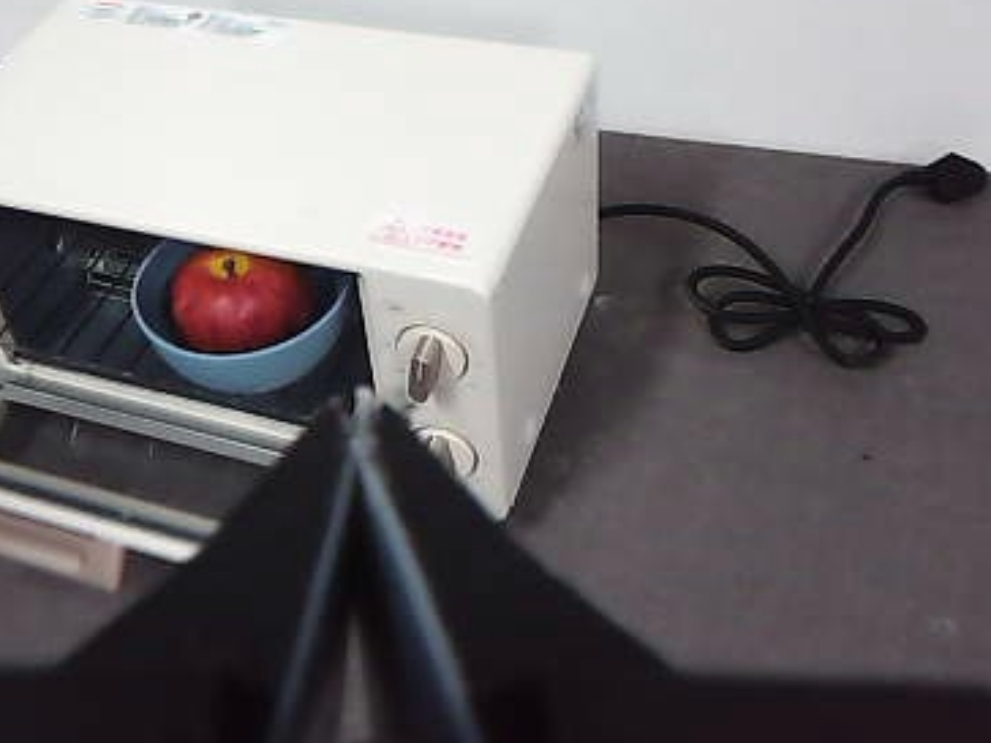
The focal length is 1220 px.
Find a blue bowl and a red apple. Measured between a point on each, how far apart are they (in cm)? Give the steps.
Blue bowl: at (276, 366), depth: about 63.6 cm
Red apple: at (235, 298), depth: about 64.0 cm
Gap across the image: about 4.1 cm
Depth gap = 64.0 - 63.6 = 0.4 cm
Total distance = sqrt(gap across the image^2 + depth gap^2) = sqrt(4.1^2 + 0.4^2) = 4.1 cm
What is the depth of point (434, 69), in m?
0.704
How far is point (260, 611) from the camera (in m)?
0.085
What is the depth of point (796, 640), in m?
0.630
